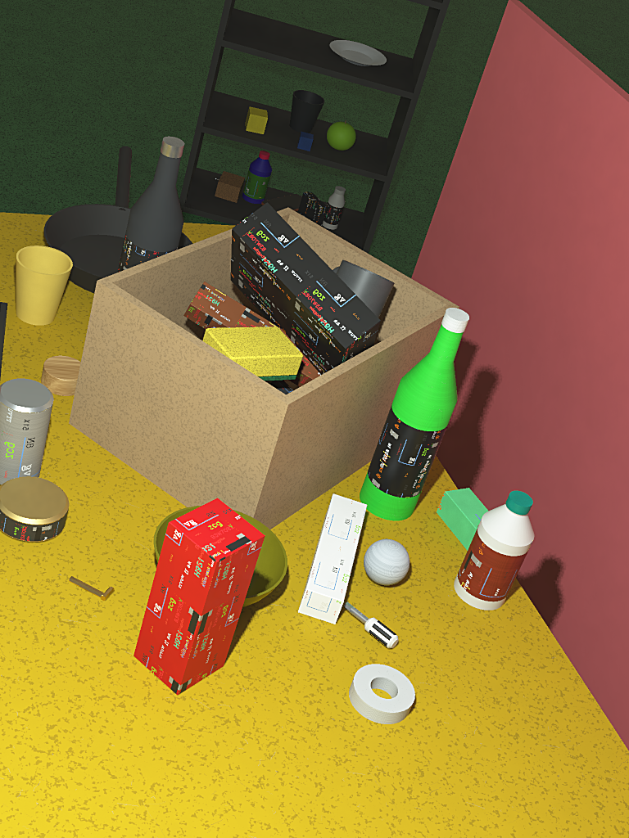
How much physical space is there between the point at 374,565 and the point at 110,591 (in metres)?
0.324

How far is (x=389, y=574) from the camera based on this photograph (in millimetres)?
1629

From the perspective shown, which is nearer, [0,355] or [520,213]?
[0,355]

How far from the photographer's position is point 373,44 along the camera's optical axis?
5.355 metres

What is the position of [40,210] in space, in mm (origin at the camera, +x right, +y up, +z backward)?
(-727, 553, -3570)

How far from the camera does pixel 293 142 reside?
12.147 feet

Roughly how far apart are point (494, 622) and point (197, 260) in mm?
607

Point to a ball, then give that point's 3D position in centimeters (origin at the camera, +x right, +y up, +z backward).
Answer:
[386, 562], at (8.8, -17.4, -162.6)

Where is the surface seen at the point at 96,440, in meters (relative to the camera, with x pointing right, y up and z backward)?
(-0.282, -0.028, -1.739)

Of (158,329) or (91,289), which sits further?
(91,289)

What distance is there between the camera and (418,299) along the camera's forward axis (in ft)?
6.059

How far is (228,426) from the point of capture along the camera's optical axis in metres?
1.595

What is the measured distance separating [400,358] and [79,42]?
3.204 m

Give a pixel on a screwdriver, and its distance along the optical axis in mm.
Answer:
[375, 628], 1570 mm

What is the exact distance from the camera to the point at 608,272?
2024 millimetres

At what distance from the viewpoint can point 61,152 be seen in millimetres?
3876

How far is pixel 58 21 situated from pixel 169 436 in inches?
134.13

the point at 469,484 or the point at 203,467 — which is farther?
the point at 469,484

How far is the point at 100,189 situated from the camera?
375.6 cm
